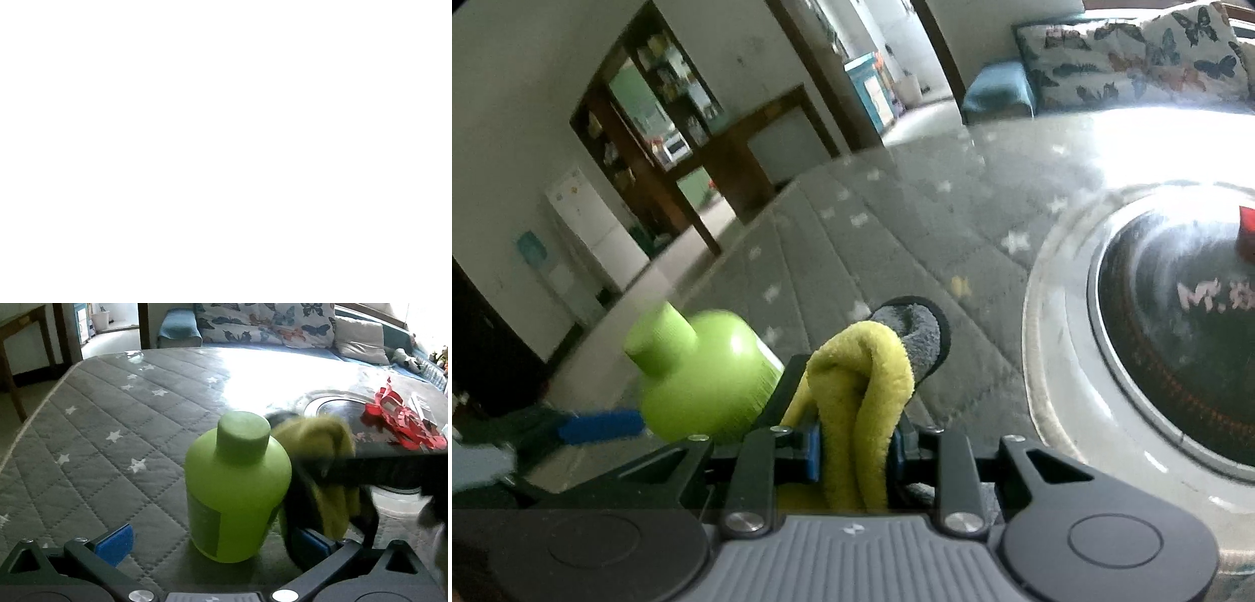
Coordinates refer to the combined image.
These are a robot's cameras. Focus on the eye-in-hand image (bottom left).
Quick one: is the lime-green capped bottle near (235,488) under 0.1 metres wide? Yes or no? yes
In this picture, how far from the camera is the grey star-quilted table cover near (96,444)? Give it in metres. 0.292 metres
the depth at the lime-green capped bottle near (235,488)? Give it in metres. 0.131 metres
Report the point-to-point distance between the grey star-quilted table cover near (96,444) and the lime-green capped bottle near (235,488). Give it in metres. 0.233 metres
